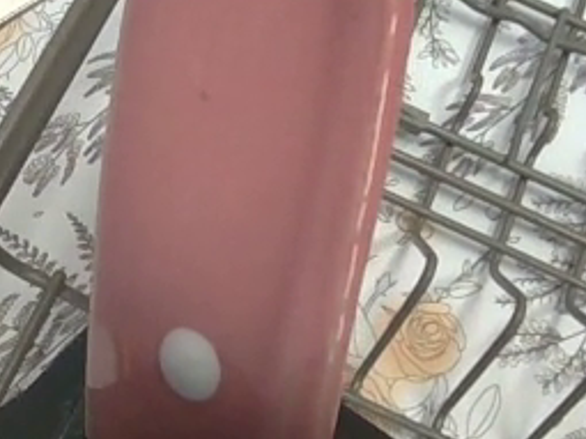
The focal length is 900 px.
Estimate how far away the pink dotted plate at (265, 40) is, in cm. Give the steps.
Actual span ≈ 2.5 cm
Edges: (105, 163), (375, 206)
Span in pixels = √((375 - 105)² + (206 - 163)²) = 273 px
Depth = focal length · actual span / span in pixels = 900 · 2.5 / 273 = 8.2 cm
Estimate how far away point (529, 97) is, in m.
0.329
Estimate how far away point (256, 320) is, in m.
0.078
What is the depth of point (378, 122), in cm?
7.4
